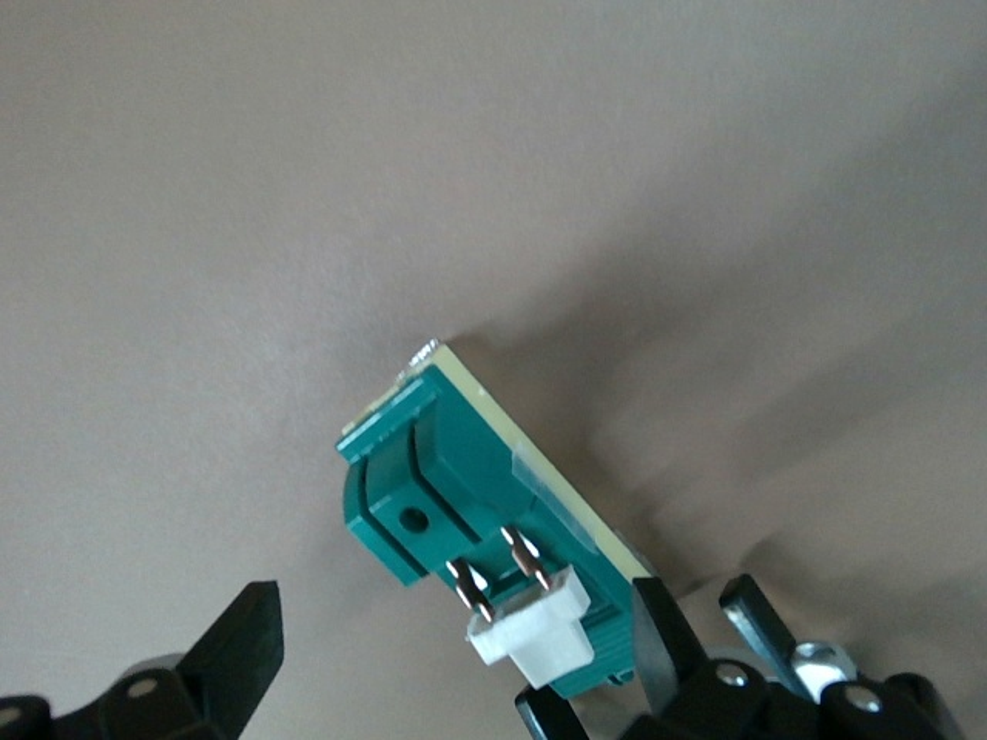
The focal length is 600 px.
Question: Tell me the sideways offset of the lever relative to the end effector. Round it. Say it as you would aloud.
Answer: Two centimetres to the right

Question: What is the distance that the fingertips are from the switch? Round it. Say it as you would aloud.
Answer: Three centimetres

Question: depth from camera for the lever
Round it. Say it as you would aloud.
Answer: Seventeen centimetres

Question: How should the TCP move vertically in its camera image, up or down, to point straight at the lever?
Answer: Down

